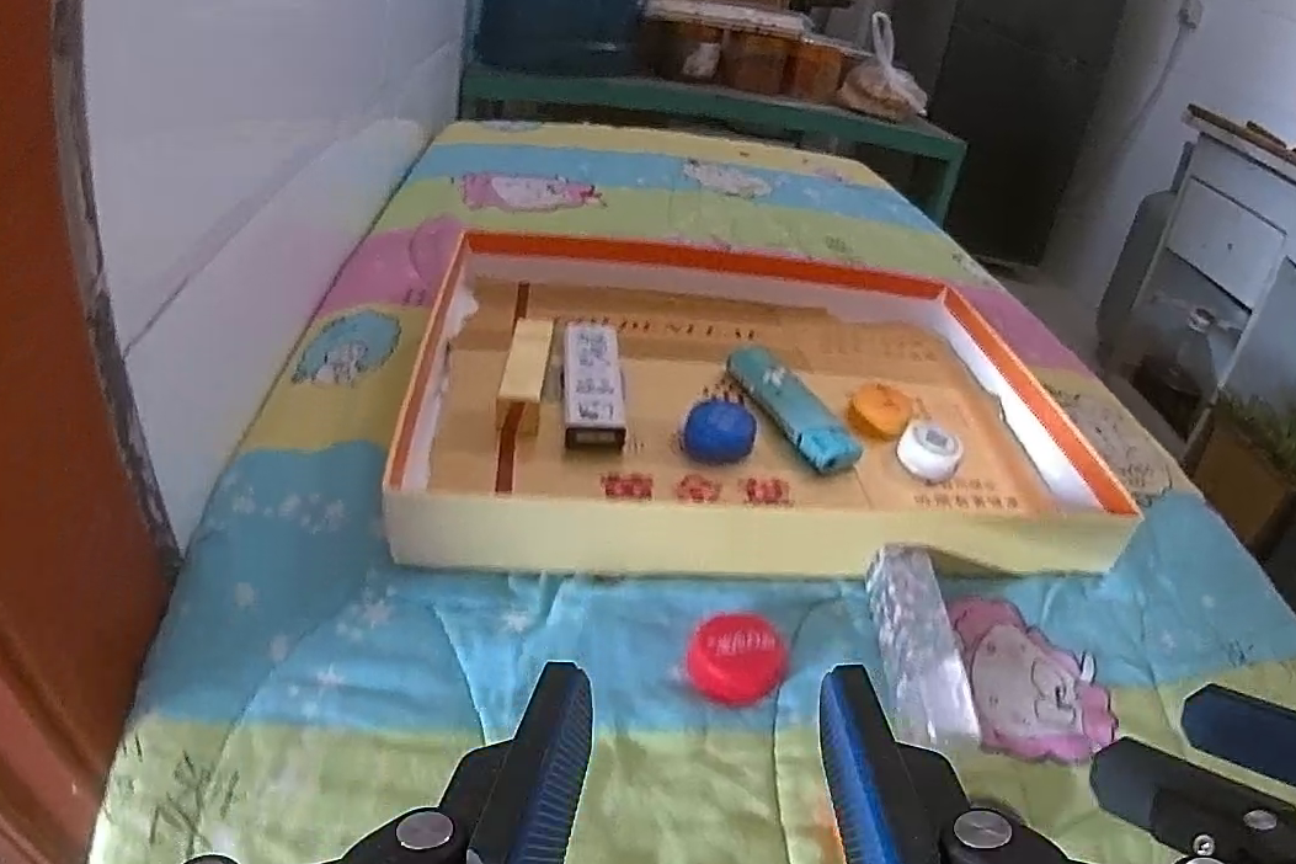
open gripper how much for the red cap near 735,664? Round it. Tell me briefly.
The red cap near 735,664 measures 3 cm across.
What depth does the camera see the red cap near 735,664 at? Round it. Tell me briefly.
From the viewpoint of this photo, the red cap near 735,664 is 23 cm away.
